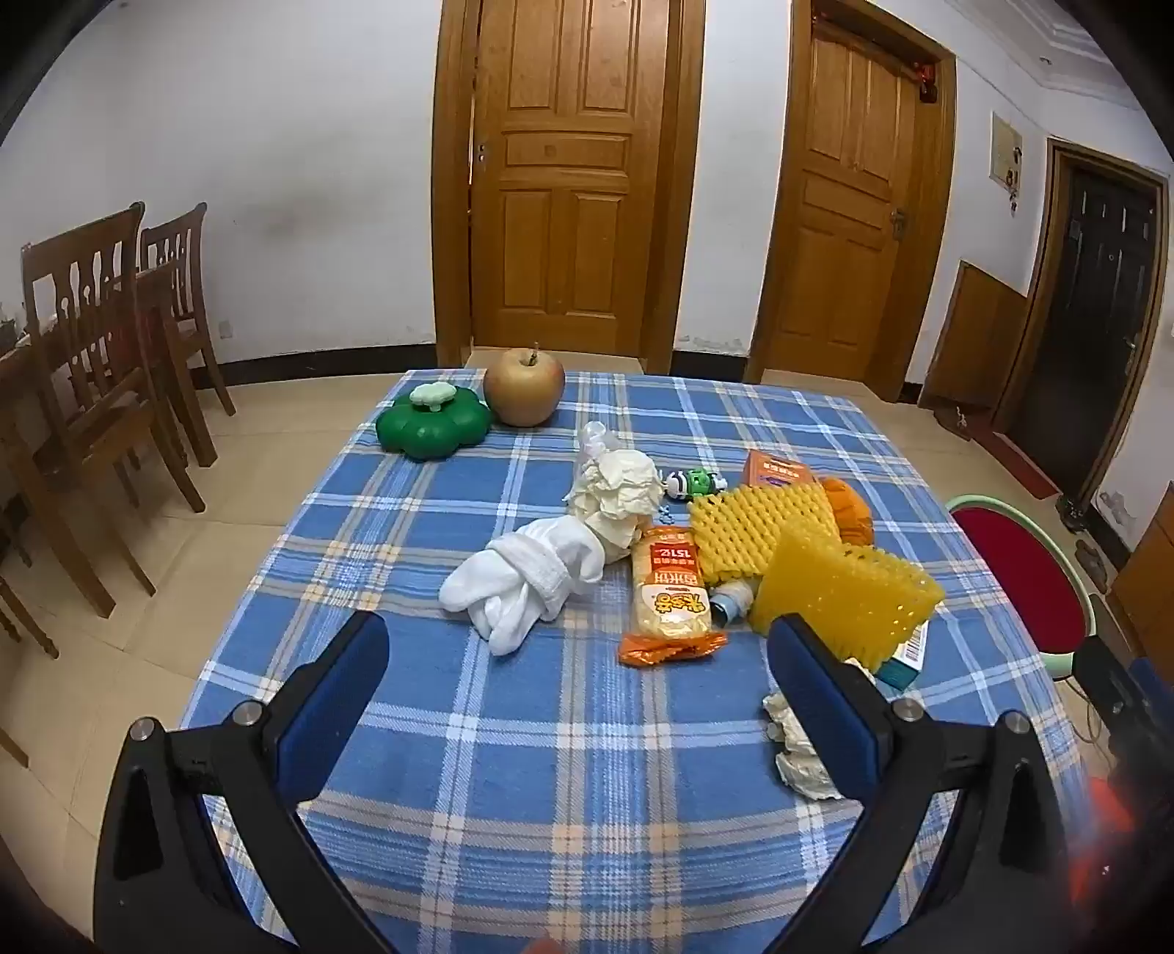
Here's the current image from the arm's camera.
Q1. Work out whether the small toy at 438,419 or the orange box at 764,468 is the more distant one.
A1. small toy

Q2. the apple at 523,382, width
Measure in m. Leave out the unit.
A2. 0.064

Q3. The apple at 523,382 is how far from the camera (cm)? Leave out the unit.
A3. 35.5

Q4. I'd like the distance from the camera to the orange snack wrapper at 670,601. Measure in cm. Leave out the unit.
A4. 21.4

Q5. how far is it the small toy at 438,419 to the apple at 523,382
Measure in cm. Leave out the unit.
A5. 7.4

